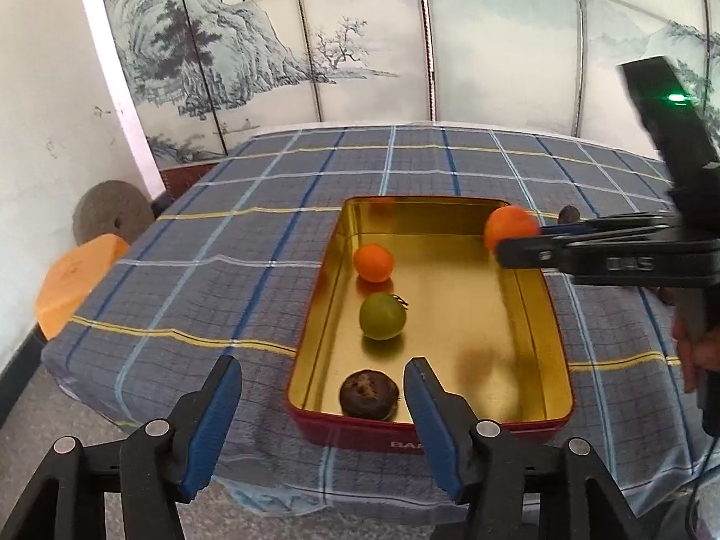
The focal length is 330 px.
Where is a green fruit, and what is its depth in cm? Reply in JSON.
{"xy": [382, 316], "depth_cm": 24.4}
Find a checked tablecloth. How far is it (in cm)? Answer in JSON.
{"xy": [238, 244], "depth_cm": 39.6}
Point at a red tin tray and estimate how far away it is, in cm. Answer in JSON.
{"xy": [556, 342], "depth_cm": 17.9}
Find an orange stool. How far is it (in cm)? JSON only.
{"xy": [75, 282], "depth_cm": 70.3}
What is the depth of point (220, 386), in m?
0.093
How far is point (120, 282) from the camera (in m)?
0.381
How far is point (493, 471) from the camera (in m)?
0.057
